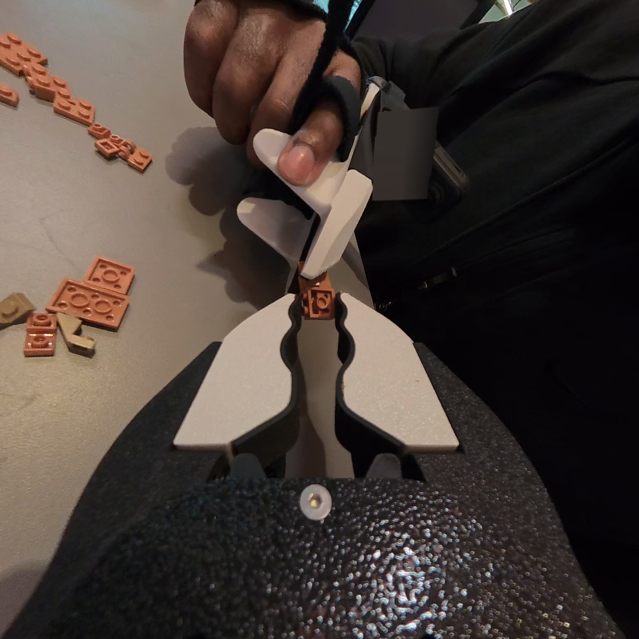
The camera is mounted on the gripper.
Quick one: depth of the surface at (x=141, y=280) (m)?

0.137

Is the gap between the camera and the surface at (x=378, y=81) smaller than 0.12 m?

Nope

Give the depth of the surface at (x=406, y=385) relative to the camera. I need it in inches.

3.0

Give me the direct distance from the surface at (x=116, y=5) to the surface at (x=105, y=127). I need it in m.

0.146

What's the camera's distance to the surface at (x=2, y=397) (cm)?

9.2

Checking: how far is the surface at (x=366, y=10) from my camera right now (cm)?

64.8

